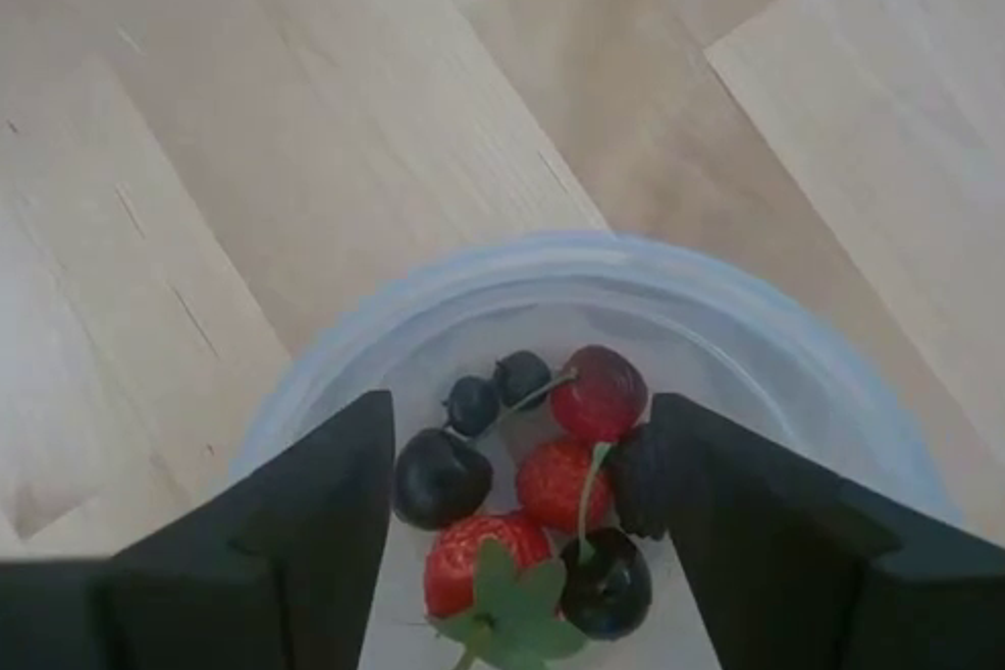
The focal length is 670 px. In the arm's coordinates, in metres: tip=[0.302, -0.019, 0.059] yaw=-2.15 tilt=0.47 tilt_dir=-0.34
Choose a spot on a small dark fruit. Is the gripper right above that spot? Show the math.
Small dark fruit: at (469, 402)
Going straight down, the gripper lands at: (540, 413)
Error right in the image ≈ -0.016 m
Error up in the image ≈ 0.003 m
Image right, in the arm's axes = (cos(yaw), sin(yaw)) = (cos(-2.15), sin(-2.15)) = (-0.547, -0.837)
Image up, in the arm's axes = (-sin(yaw), cos(yaw)) = (0.837, -0.547)
Move = error right * image right + error up * image up = -0.016 * (-0.547, -0.837) + 0.003 * (0.837, -0.547) = (0.011, 0.012) m
New position = tip + move = (0.302, -0.019) + (0.011, 0.012) = (0.313, -0.007) m
Distance to move = sqrt(0.011^2 + 0.012^2) = 0.016 m
Lined up (within 0.02 m)? 0.016 < 0.02, so yes
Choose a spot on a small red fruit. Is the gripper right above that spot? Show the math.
Small red fruit: at (551, 471)
Going straight down, the gripper lands at: (540, 413)
Error right in the image ≈ 0.003 m
Error up in the image ≈ -0.012 m
Image right, in the arm's axes = (cos(yaw), sin(yaw)) = (cos(-2.15), sin(-2.15)) = (-0.547, -0.837)
Image up, in the arm's axes = (-sin(yaw), cos(yaw)) = (0.837, -0.547)
Move = error right * image right + error up * image up = 0.003 * (-0.547, -0.837) + (-0.012) * (0.837, -0.547) = (-0.012, 0.004) m
New position = tip + move = (0.302, -0.019) + (-0.012, 0.004) = (0.290, -0.015) m
Distance to move = sqrt((-0.012)^2 + 0.004^2) = 0.013 m
Lined up (within 0.02 m)? 0.013 < 0.02, so yes
